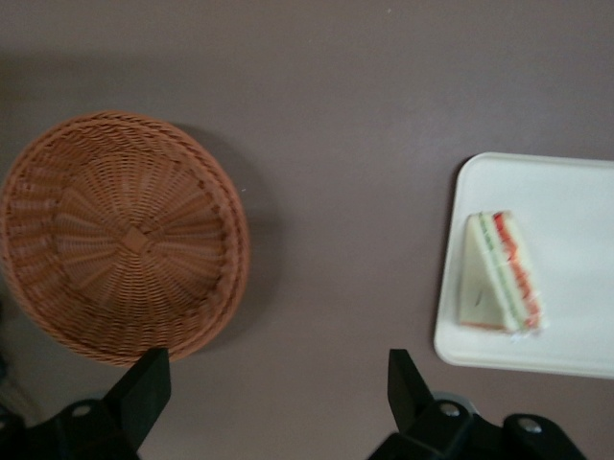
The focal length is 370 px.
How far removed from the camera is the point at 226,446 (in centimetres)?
51.4

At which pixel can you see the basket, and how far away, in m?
[125, 235], 0.456 m

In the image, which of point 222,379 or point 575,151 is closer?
point 575,151

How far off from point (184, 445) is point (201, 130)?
0.427m

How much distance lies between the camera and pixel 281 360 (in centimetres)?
49.1

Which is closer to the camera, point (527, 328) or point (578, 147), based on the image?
point (527, 328)

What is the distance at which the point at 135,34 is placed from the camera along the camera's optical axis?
0.430 metres

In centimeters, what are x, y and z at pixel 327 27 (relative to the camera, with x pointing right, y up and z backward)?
(2.1, 23.7, -42.3)

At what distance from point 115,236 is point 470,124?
448 millimetres

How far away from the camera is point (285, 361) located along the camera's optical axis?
1.609 feet

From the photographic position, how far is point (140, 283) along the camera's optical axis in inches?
18.29

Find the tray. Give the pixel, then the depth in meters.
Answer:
[576, 192], 0.440 meters

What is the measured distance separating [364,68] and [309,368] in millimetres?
380

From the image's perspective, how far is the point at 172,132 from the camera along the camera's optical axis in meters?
0.390

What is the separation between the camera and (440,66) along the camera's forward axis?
1.394 ft

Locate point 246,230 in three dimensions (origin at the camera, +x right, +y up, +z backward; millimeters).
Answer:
(-69, 5, -407)

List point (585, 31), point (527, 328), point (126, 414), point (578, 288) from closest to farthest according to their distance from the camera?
point (126, 414) < point (527, 328) < point (585, 31) < point (578, 288)

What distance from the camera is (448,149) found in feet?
1.442

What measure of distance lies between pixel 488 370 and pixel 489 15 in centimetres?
43.0

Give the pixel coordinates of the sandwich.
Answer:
[500,273]
